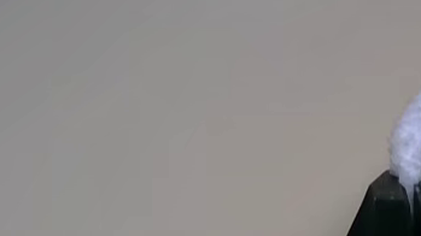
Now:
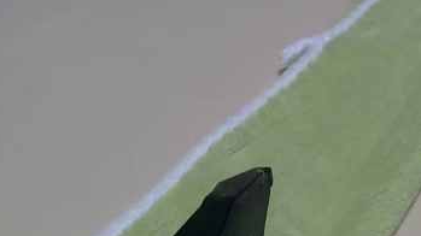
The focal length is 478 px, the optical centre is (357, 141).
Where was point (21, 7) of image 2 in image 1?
out of view
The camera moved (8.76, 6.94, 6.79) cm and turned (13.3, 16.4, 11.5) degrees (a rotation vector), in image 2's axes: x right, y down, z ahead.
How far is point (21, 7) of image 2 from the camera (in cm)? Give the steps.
In image 1: out of view, so can't triangulate
Depth by eye ≈ 44.4 cm
